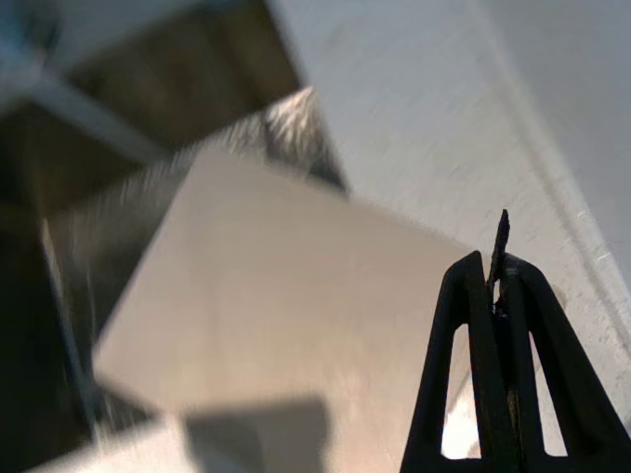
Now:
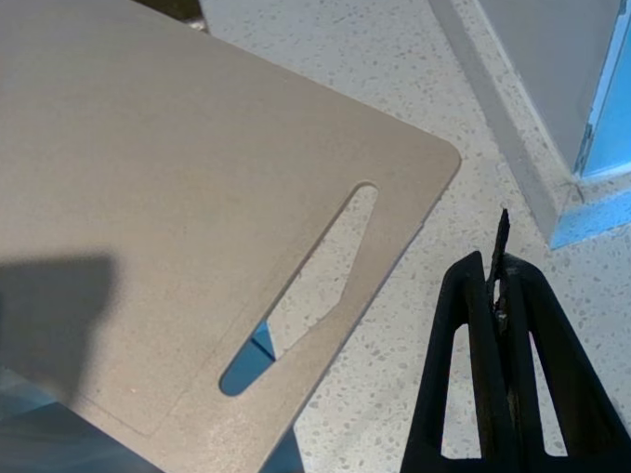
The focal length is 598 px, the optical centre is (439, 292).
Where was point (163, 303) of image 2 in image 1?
[365, 431]
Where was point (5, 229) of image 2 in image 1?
[244, 380]
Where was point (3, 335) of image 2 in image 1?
[265, 460]
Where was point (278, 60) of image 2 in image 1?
[408, 216]
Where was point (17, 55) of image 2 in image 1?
[213, 232]
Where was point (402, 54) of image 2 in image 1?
[507, 199]
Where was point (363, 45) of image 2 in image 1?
[474, 193]
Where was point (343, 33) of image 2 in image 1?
[456, 184]
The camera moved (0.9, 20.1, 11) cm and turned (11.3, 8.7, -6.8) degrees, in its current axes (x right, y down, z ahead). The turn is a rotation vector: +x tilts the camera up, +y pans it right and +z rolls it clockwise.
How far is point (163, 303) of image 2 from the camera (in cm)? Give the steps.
Match in image 1: (365, 431)
Lens distortion: small
With the camera's turn undone = (365, 431) rotated by (-11.3, -8.7, 6.8) degrees = (236, 554)
Disparity in y = 554 - 303 = 251 px
Pixels from centre = 554 - 292 = 262 px
Depth = (focal length · move down - pixels from centre · move ahead) / disparity = (598 · 20.1 - 262 · 11) / 251 = (12019.8 - 2882) / 251 = 9137.8 / 251 = 36.4 cm
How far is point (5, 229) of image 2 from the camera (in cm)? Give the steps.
Match in image 1: (244, 380)
Lens distortion: too large to triangulate
Estimated depth ≈ 38.7 cm
